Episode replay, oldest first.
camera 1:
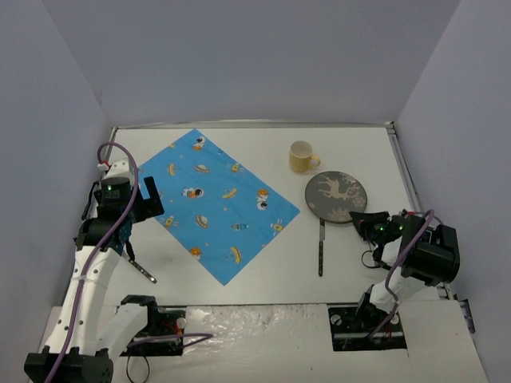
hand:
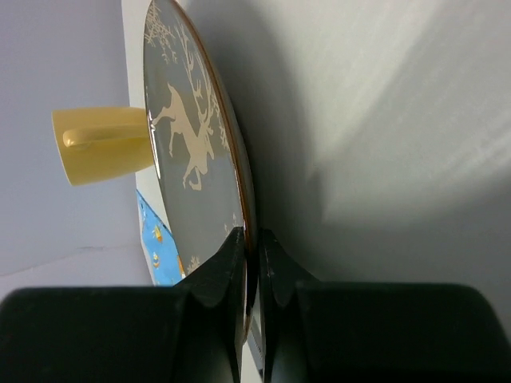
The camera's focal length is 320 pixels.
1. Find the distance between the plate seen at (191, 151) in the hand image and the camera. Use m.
0.218
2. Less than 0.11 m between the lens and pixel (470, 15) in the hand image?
Yep.
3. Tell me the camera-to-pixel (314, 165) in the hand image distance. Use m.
0.120
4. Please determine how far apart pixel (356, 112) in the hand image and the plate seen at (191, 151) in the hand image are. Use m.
0.143
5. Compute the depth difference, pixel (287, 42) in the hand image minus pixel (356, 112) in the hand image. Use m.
0.024
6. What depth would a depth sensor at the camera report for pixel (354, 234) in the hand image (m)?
0.107
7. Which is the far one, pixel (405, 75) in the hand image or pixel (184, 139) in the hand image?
pixel (184, 139) in the hand image
